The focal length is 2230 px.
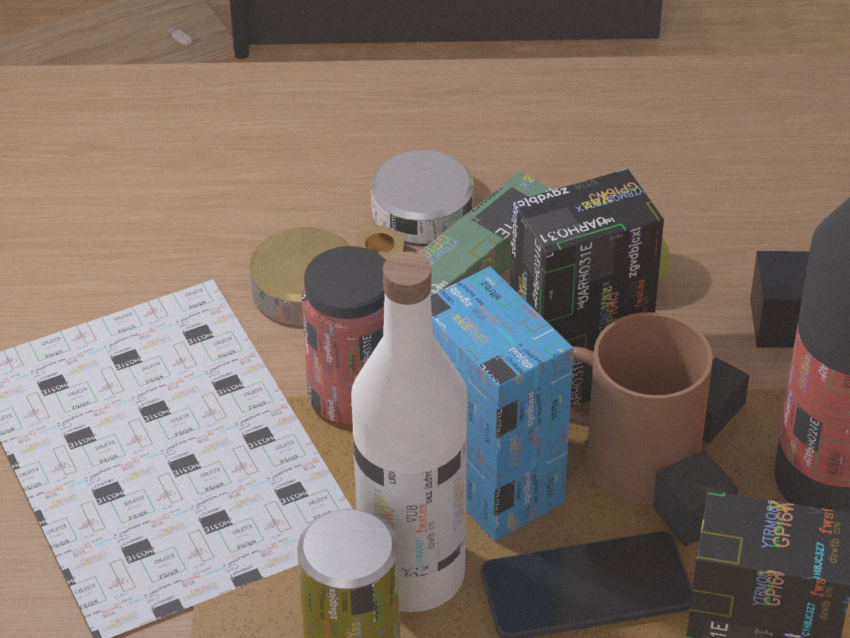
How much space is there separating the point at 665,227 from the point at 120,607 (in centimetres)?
57.0

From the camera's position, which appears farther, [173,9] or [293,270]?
[173,9]

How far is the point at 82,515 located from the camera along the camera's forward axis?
5.361 ft

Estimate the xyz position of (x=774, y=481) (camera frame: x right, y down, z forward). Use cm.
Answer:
(25.9, 12.0, 165.3)

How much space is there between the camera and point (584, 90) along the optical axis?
6.472 feet

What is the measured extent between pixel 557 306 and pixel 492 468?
136 mm

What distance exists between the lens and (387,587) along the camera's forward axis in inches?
57.41

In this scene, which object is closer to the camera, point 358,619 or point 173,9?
point 358,619

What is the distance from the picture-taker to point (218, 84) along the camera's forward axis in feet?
6.50

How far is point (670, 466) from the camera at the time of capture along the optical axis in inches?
63.33

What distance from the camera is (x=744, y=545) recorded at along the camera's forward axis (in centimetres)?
139.7

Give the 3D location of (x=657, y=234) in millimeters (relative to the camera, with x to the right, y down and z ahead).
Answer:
(168, -61, 1608)

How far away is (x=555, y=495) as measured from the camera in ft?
5.33

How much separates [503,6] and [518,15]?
28mm

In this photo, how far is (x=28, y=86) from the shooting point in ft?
6.50

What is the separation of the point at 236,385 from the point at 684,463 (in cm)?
35.5

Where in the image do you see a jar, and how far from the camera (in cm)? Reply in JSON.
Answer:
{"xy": [341, 325], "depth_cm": 161.3}

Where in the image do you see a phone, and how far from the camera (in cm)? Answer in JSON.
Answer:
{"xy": [586, 585], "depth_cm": 157.6}

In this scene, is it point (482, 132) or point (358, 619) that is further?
point (482, 132)
